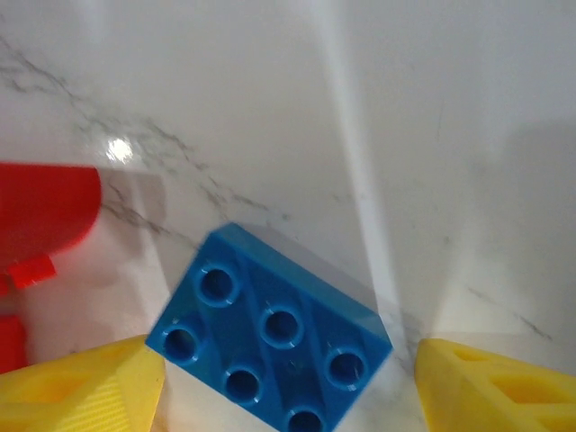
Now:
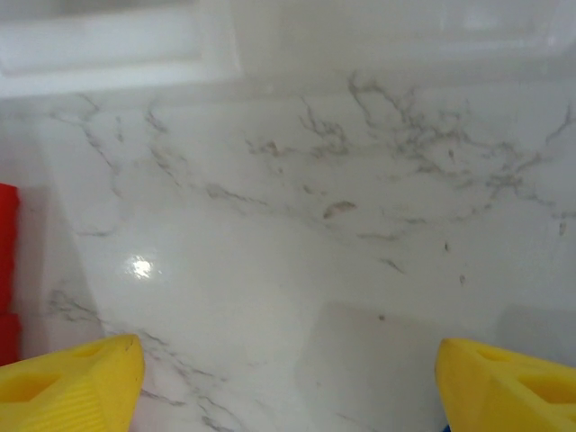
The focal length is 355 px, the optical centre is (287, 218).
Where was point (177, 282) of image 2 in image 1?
[220, 38]
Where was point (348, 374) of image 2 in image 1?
[503, 231]
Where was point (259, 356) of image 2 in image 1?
[354, 185]
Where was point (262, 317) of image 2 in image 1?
[370, 118]
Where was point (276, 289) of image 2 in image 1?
[405, 71]
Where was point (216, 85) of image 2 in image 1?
out of view
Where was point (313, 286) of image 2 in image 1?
[474, 74]
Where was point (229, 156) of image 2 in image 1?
out of view
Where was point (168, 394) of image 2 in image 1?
[188, 231]
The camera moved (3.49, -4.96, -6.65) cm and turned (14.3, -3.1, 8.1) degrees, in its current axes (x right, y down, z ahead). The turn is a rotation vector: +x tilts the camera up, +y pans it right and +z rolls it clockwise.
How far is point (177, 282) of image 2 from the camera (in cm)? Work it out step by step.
In image 1: (220, 38)
Lens distortion: small
Without the rotation = (220, 38) rotated by (-14.3, 3.1, -8.1) degrees = (228, 148)
Shift in y = 148 - 282 = -134 px
Pixels from centre = 148 - 218 = -70 px
Depth = (focal length * move down - pixels from centre * move ahead) / shift = (355 * (-4.96) - (-70) * (-6.65)) / (-134) = (-1760.8 - 465.5) / (-134) = -2226.3 / (-134) = 16.6 cm
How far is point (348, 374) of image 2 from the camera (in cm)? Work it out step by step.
In image 1: (503, 231)
Lens distortion: small
Without the rotation = (503, 231) rotated by (-14.3, 3.1, -8.1) degrees = (544, 289)
Shift in x = 544 - 348 = 196 px
Pixels from centre = 544 - 287 = 257 px
Depth = (focal length * move right - pixels from centre * move ahead) / shift = (355 * 3.49 - 257 * (-6.65)) / 196 = (1238.95 - (-1709.05)) / 196 = 2948 / 196 = 15.0 cm
